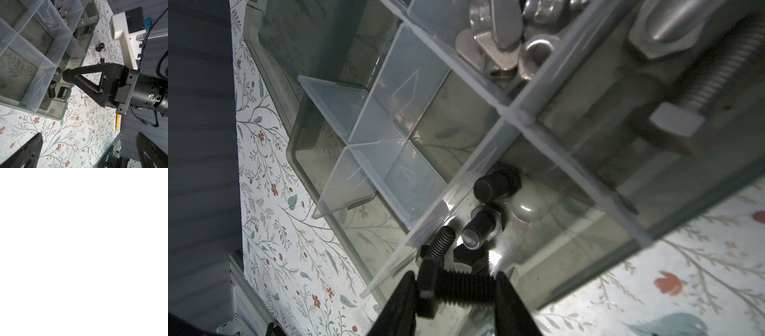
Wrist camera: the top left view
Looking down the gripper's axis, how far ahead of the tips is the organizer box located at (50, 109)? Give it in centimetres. 10.8 centimetres.
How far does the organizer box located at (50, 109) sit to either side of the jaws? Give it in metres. Left: 0.085 metres.
